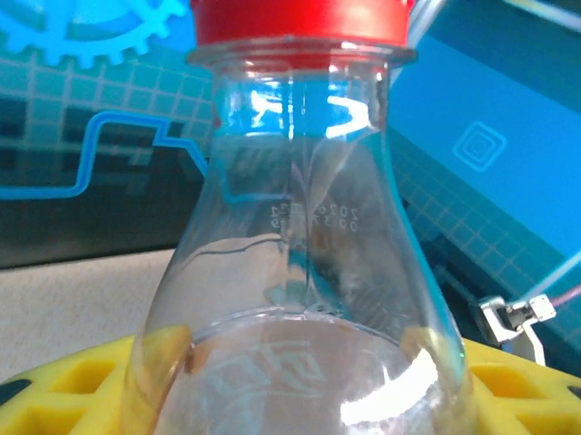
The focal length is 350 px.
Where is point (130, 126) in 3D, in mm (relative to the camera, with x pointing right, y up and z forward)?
(-243, 137, 532)

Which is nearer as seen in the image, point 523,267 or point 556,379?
point 556,379

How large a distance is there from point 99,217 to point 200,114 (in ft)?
0.811

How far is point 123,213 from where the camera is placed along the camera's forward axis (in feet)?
2.064

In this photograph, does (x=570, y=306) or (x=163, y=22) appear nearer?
(x=163, y=22)

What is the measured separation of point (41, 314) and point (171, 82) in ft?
1.318

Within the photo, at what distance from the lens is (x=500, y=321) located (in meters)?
0.333

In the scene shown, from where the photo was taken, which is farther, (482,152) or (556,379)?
(482,152)

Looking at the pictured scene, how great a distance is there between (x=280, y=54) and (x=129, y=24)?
18.69 inches

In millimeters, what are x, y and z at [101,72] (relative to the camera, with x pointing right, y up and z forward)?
(-249, 190, 460)

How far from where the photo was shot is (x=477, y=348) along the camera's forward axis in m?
0.076

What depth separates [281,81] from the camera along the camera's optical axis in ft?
0.242

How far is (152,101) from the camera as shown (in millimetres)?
529

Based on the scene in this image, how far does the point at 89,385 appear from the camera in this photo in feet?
0.234

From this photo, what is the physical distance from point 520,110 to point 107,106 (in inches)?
26.58

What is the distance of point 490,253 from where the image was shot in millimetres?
666

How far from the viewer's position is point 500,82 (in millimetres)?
636
